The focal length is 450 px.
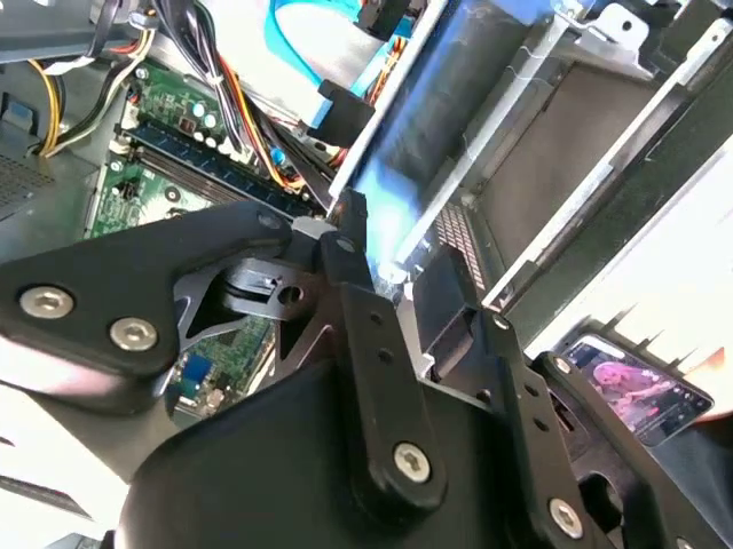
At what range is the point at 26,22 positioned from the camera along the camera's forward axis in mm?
194

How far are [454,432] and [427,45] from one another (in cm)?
13.9

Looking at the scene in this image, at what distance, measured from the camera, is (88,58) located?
23.8 centimetres

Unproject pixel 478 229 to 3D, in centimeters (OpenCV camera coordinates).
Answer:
(7.4, -2.8, 29.7)

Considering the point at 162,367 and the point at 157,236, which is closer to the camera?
the point at 162,367

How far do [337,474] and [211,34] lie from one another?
24.0 centimetres

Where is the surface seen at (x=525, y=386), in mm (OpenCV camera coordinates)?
(33, 24, 93)

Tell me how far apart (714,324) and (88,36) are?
0.497 m

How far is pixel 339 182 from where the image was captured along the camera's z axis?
0.192m

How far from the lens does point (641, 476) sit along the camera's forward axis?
3.43 inches

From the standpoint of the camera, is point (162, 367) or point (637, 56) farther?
point (637, 56)

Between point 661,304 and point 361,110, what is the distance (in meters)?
0.369

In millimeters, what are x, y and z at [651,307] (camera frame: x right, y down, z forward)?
(243, 30, 381)

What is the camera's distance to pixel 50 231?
1.044 feet

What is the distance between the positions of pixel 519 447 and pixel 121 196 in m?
0.348

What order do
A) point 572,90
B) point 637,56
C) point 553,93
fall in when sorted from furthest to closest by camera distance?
point 553,93, point 572,90, point 637,56

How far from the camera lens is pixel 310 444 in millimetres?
66

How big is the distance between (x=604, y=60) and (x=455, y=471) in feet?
0.594

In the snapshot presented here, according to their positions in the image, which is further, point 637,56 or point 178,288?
point 637,56

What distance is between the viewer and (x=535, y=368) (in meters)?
0.116

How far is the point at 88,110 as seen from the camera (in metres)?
0.317

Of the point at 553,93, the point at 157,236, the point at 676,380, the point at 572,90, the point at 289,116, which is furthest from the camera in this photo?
the point at 676,380

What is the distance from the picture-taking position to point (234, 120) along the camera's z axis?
0.854ft
